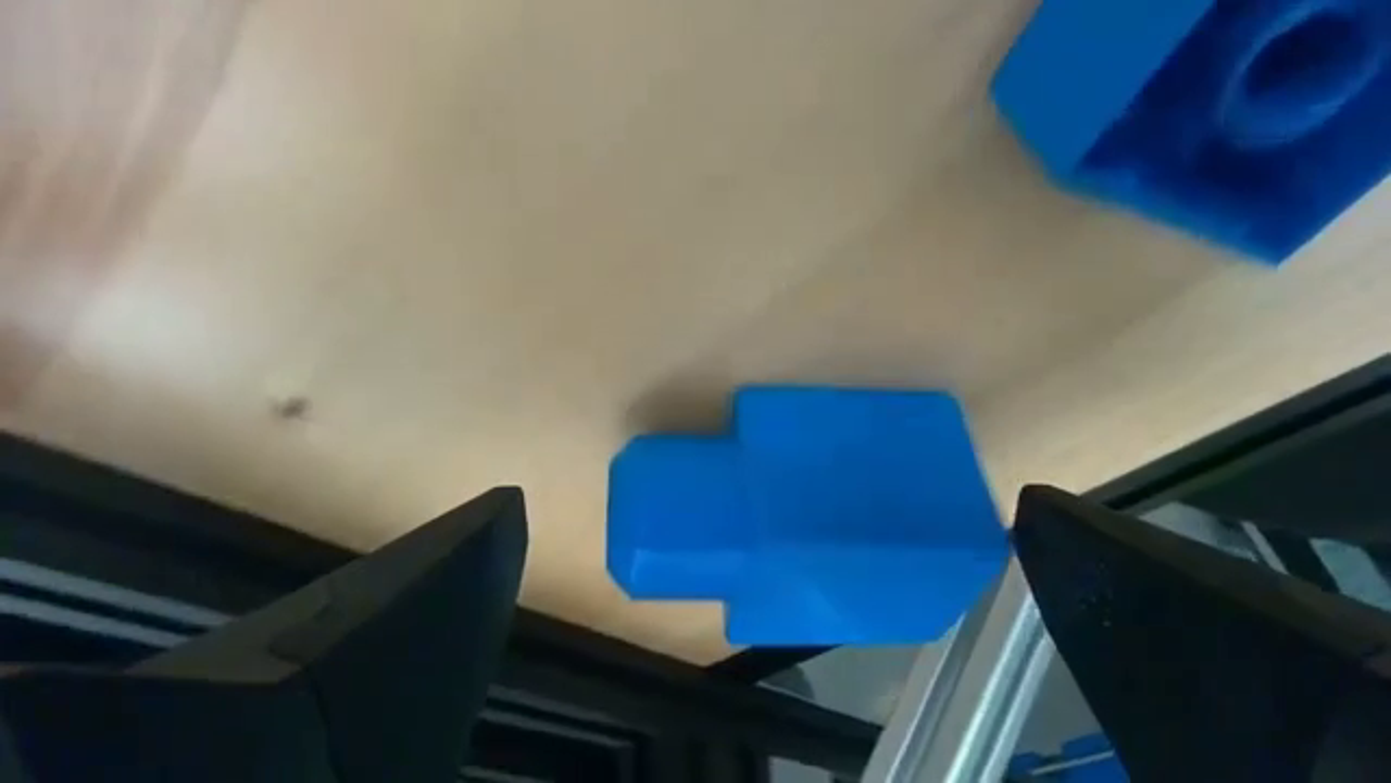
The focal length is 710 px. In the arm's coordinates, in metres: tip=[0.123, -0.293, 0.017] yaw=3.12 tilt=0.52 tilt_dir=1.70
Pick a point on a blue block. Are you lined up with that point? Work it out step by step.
Blue block: at (813, 518)
Where the gripper would land: (766, 520)
Gap right in the image: about 0.005 m
Gap up in the image: about 0.010 m
Image right, in the arm's axes = (cos(yaw), sin(yaw)) = (cos(3.12), sin(3.12)) = (-1.000, 0.022)
Image up, in the arm's axes = (-sin(yaw), cos(yaw)) = (-0.022, -1.000)
Move = gap right * image right + gap up * image up = 0.005 * (-1.000, 0.022) + 0.010 * (-0.022, -1.000) = (-0.005, -0.010) m
New position = tip + move = (0.123, -0.293) + (-0.005, -0.010) = (0.118, -0.303) m
Length of the move = sqrt((-0.005)^2 + (-0.010)^2) = 0.011 m
Lined up (within 0.02 m)? 0.011 < 0.02, so yes
